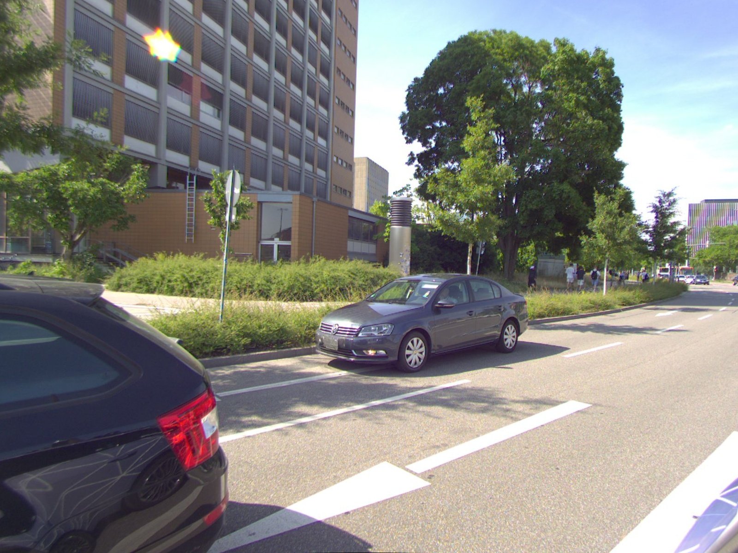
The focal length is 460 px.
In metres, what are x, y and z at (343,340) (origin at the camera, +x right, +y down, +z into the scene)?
(-0.37, 0.91, 6.71)

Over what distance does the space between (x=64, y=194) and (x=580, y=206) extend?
2877 cm

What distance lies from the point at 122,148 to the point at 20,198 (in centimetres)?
1986

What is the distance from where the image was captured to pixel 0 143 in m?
5.67

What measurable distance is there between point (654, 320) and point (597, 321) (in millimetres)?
2238

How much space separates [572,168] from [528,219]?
5.22m

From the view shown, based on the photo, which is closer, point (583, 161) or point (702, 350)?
point (702, 350)

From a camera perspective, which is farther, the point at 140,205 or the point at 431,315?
the point at 140,205

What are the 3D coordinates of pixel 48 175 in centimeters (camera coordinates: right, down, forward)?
(-1541, -465, 2173)

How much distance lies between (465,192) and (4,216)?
85.3ft

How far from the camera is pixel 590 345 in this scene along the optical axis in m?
9.66

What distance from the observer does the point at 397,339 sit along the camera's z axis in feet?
21.7

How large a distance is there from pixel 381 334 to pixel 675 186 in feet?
99.5

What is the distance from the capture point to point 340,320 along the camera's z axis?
706cm

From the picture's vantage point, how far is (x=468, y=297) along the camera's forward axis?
802 centimetres

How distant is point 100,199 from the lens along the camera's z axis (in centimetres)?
2156

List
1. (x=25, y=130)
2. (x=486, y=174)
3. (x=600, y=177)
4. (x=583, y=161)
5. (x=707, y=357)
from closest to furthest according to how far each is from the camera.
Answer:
(x=25, y=130) < (x=707, y=357) < (x=486, y=174) < (x=600, y=177) < (x=583, y=161)

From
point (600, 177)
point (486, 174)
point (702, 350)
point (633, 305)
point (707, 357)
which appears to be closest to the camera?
point (707, 357)

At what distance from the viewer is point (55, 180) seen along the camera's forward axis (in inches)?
872

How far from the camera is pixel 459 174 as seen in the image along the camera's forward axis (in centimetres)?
1341

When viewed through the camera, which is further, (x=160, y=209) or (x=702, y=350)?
(x=160, y=209)

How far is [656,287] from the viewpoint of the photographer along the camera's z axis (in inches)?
1041

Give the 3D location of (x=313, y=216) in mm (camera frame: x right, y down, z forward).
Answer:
(-3159, -3306, 26038)
